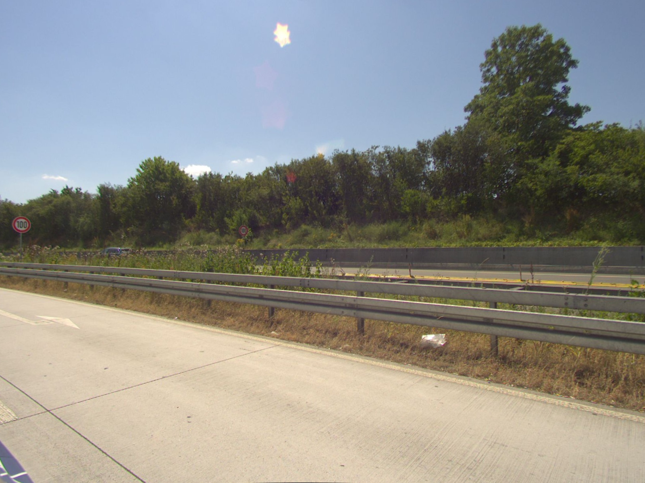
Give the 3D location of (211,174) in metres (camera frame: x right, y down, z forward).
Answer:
(-10.06, -5.92, 35.78)

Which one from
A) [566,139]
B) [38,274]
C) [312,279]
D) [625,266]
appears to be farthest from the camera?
[566,139]

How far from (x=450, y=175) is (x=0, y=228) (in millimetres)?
66779

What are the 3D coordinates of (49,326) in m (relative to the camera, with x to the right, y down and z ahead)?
(-5.19, 1.57, 7.42)

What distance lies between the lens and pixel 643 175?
18.1 m

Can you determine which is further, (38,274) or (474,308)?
(38,274)

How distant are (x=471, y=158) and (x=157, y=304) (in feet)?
72.0

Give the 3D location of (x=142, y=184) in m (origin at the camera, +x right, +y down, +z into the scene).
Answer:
(-19.21, -5.87, 42.09)

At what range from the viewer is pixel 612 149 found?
1996 cm

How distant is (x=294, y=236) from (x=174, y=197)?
15925 mm

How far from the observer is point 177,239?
36679 millimetres

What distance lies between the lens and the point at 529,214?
2101 cm

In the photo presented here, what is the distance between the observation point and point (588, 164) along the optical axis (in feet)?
62.6

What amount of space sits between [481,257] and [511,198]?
15.1 ft

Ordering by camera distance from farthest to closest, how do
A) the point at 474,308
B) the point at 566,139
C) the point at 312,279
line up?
the point at 566,139 > the point at 312,279 > the point at 474,308

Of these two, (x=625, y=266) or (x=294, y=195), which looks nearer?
(x=625, y=266)

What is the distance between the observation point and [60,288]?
42.6 feet

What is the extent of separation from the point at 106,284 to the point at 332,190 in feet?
64.4

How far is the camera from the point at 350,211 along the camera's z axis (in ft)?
90.7

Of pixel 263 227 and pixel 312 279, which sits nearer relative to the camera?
pixel 312 279

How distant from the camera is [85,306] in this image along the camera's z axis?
10.0 meters

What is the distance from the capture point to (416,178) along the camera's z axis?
1076 inches

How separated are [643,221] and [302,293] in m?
18.0
